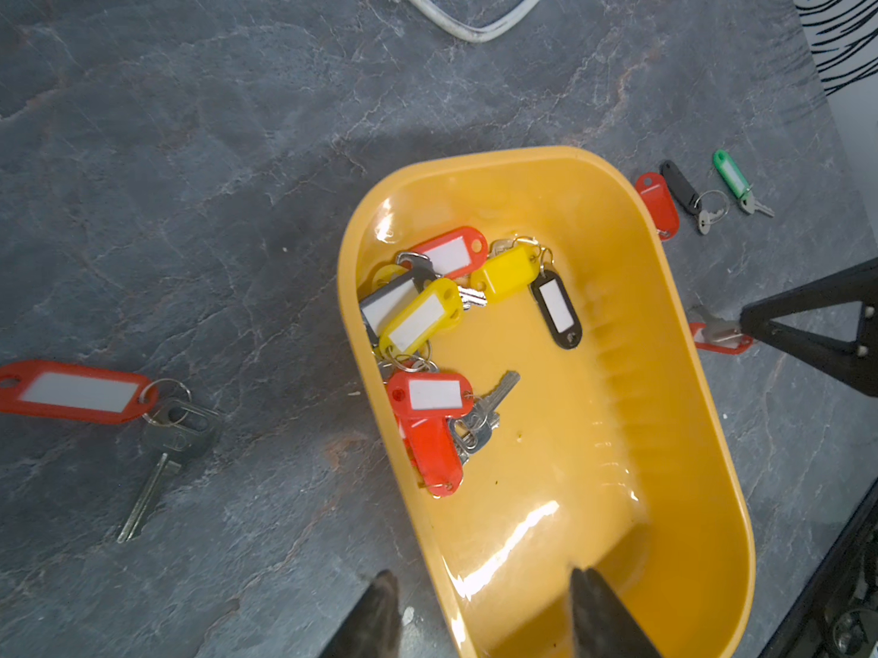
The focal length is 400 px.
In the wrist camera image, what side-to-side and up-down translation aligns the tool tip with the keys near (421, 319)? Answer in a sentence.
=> Move 31 mm left and 16 mm up to align with the keys near (421, 319).
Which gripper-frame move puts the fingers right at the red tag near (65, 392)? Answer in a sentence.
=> The fingertips need to go 153 mm left, 13 mm up and 62 mm forward.
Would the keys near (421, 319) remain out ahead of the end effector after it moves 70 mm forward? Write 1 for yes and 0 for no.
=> 1
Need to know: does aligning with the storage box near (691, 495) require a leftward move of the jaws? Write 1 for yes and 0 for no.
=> 0
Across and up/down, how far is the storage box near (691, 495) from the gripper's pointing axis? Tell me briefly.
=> Go 119 mm right and 82 mm down.
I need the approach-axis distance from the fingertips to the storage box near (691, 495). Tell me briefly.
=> The storage box near (691, 495): 111 mm.
